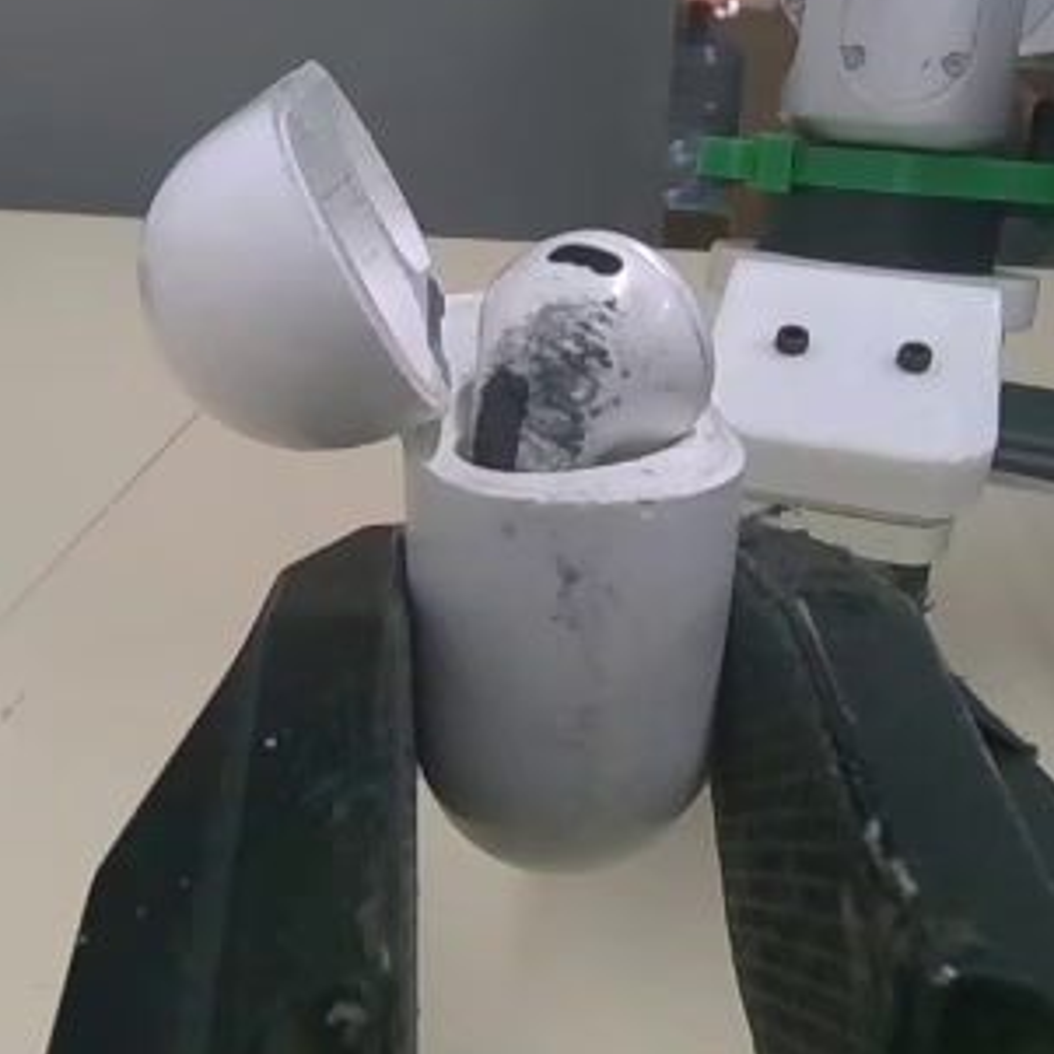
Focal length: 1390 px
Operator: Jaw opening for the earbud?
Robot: 1.4 cm
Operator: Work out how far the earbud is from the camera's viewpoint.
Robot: 7.9 cm
